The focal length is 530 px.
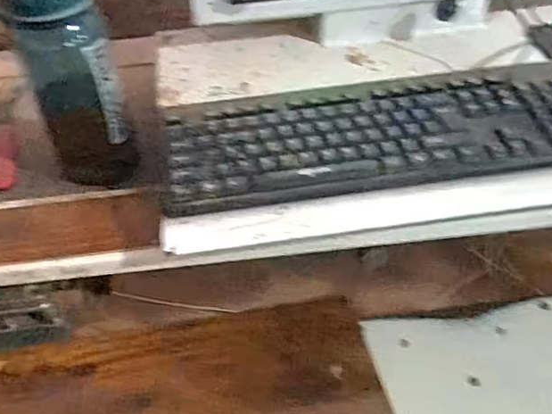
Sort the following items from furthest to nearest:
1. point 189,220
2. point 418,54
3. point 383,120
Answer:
point 418,54 > point 383,120 > point 189,220

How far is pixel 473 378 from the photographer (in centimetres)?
51.2

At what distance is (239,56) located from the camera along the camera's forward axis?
62.7 centimetres

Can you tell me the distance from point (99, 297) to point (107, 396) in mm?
156

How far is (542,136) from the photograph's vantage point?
493 mm

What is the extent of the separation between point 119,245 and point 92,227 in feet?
0.117

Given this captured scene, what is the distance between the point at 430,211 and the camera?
0.469m

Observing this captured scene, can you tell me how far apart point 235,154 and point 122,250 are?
14.1cm

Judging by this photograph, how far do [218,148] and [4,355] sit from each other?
0.306 meters

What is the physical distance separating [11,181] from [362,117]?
0.389 metres

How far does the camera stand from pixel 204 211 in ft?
1.513

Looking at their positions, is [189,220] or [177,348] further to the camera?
[177,348]

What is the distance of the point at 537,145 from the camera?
48.6 centimetres

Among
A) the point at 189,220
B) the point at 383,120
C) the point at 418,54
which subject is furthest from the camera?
the point at 418,54

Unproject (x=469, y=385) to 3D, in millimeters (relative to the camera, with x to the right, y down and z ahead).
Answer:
(178, 165, 507)

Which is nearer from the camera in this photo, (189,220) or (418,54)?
(189,220)

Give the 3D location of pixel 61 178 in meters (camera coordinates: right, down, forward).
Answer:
(-0.226, -0.031, 0.546)

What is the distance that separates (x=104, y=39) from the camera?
18.98 inches

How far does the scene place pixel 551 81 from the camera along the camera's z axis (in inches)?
21.58

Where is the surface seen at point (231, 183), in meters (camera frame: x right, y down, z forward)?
(-0.040, -0.021, 0.465)

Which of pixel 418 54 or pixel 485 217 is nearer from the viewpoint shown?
pixel 485 217

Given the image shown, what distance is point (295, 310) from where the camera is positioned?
546mm

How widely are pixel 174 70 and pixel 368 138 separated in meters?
0.251
